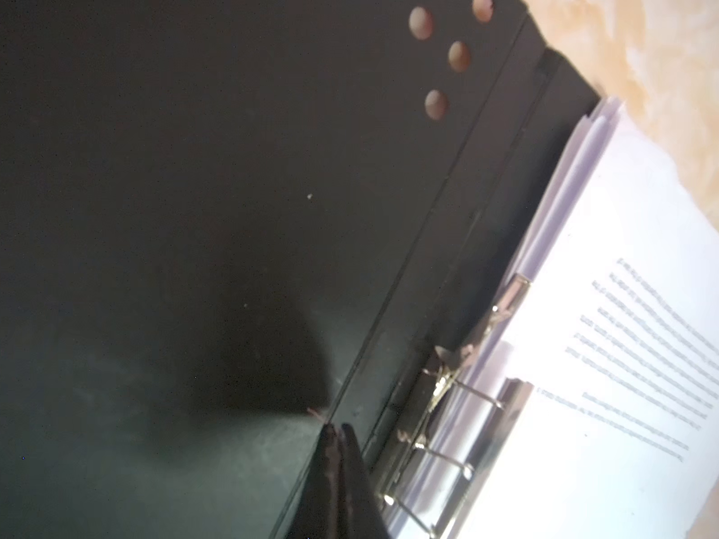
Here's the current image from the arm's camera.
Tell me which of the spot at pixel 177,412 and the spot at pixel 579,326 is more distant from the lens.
I'd go with the spot at pixel 579,326.

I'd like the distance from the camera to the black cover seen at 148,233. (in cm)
I'd say 7.4cm.

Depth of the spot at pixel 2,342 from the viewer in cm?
Somewhere near 6.5cm.

